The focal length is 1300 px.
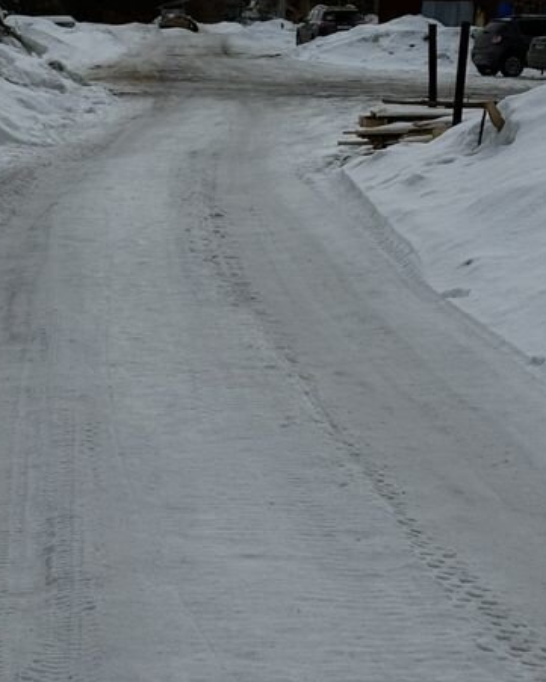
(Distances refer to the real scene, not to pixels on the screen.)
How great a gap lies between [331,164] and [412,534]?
11002mm

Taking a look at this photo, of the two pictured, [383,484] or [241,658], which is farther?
[383,484]

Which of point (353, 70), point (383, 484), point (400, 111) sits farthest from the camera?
point (353, 70)

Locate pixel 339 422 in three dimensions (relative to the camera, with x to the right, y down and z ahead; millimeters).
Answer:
(313, 387, 6181)

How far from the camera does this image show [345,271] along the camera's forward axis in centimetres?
971

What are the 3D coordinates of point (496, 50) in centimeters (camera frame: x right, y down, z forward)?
(542, -705, 3179)

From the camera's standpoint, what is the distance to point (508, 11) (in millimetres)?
42437

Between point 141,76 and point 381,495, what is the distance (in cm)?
2912

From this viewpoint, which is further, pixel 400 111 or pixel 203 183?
pixel 400 111

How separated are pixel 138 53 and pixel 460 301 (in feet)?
126

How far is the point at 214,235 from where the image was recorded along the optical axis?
10810 millimetres

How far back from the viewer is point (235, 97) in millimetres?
26300

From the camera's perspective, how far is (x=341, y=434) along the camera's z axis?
6.01 m

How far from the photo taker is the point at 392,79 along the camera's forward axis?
103 ft

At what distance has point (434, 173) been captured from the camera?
13.3 m

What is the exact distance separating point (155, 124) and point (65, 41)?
90.5 ft

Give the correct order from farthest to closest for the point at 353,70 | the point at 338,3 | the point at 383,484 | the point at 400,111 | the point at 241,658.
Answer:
the point at 338,3 > the point at 353,70 > the point at 400,111 > the point at 383,484 > the point at 241,658

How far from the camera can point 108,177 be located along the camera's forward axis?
14216mm

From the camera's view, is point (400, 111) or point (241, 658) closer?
point (241, 658)

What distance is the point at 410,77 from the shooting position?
104 ft

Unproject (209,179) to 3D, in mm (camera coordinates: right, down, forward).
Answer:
(-695, -1767, 14108)

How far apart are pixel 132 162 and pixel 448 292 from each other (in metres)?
7.24

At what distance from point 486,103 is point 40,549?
34.7 feet
